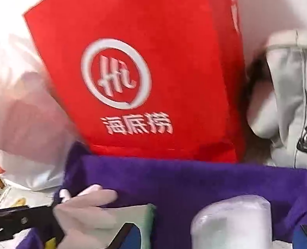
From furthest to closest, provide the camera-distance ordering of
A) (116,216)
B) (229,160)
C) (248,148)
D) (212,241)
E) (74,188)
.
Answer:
1. (74,188)
2. (248,148)
3. (229,160)
4. (116,216)
5. (212,241)

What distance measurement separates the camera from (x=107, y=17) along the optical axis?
21.9 cm

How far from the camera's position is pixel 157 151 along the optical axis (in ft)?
0.993

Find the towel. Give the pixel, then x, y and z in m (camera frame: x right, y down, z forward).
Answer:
[196, 184], at (0.051, 0.071, 0.276)

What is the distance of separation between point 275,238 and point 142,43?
225 mm

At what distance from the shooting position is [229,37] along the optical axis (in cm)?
22.8

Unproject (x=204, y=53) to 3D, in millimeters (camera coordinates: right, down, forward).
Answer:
(42, -64, 205)

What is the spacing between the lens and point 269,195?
0.223m

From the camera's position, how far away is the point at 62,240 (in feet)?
0.695

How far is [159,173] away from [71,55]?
0.182 m

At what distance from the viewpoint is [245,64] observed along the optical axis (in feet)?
0.941

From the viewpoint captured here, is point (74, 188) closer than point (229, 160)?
No

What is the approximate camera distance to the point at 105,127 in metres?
0.316

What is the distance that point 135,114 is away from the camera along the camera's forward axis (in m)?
0.279

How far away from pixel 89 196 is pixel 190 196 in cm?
12.2

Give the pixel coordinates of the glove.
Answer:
(99, 215)

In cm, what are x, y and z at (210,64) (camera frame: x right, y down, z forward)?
(4.9, -5.5, 21.0)

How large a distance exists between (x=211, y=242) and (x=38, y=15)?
313 millimetres

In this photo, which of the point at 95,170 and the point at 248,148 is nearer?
the point at 248,148
